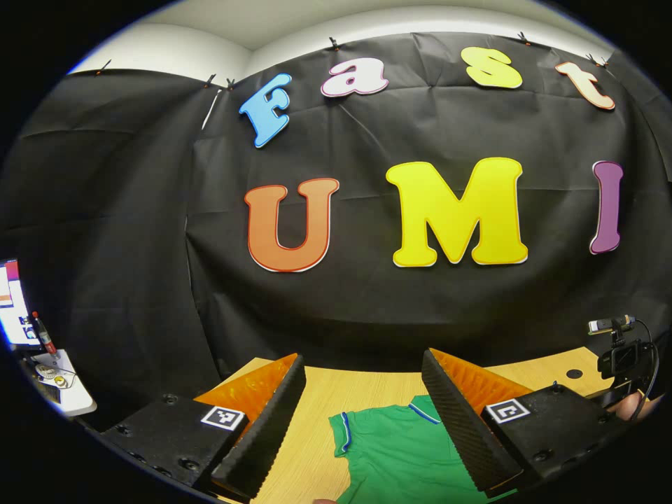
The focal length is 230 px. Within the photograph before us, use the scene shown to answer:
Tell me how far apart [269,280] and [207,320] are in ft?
1.155

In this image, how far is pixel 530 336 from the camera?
396 millimetres

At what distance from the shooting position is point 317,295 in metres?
0.543

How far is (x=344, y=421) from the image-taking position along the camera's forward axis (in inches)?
12.79

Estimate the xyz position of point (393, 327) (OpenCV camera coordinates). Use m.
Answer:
(0.135, 0.207, 0.500)

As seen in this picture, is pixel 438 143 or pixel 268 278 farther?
pixel 268 278

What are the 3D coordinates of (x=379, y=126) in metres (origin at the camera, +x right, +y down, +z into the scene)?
(0.093, -0.343, 0.452)

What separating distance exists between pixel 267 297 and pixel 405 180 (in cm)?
48.6

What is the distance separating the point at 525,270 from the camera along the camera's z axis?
383 mm

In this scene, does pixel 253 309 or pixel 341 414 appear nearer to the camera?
pixel 341 414

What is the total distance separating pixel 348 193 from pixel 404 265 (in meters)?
0.224

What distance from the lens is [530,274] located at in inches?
14.96

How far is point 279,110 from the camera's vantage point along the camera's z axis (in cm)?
51.3

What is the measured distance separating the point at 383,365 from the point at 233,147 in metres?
0.836

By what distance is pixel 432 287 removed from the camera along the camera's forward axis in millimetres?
464

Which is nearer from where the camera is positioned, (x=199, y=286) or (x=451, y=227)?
(x=451, y=227)

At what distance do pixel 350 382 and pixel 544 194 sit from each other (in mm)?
719

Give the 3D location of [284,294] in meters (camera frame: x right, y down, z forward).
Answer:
(-0.137, 0.124, 0.567)

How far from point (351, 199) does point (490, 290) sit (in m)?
0.403

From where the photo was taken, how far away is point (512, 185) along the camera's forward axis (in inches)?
14.44

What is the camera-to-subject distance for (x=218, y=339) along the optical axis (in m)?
0.672
